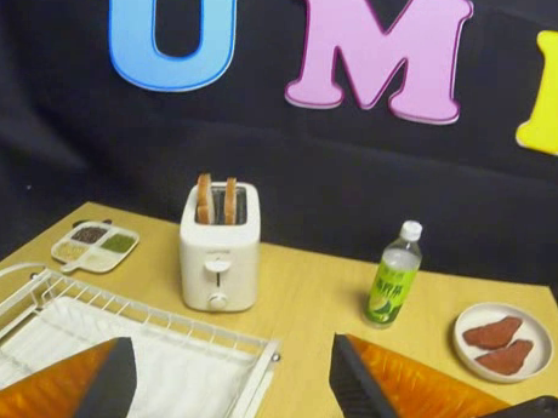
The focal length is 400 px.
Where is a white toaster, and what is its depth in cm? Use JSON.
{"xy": [217, 250], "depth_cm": 55.9}
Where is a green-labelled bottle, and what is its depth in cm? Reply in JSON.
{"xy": [400, 256], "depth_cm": 54.1}
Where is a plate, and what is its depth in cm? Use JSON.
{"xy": [482, 313], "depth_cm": 58.3}
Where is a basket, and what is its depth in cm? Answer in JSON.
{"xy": [201, 365], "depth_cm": 49.3}
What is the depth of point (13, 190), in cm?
96.0
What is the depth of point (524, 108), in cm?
63.9
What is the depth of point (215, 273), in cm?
57.1
